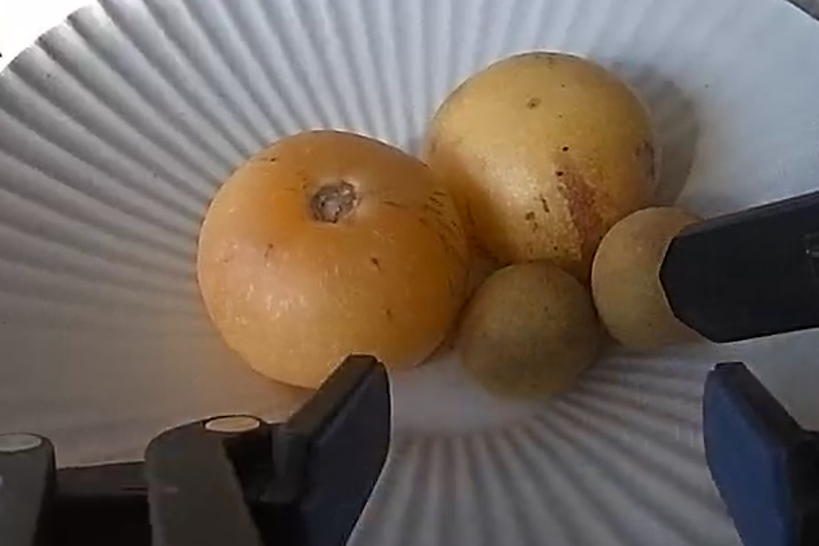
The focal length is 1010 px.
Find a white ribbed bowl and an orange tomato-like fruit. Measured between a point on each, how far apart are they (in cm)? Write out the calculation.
White ribbed bowl: pixel (573, 523), depth ≈ 15.7 cm
Orange tomato-like fruit: pixel (332, 241), depth ≈ 16.9 cm
Gap in the image plane ≈ 6.1 cm
Depth gap = 16.9 − 15.7 = 1.2 cm
Total distance = √(gap in the image plane² + depth gap²) = √(6.1² + 1.2²) = 6.2 cm
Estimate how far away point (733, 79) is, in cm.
23.5
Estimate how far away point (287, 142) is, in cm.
18.2
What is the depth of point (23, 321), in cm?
16.4
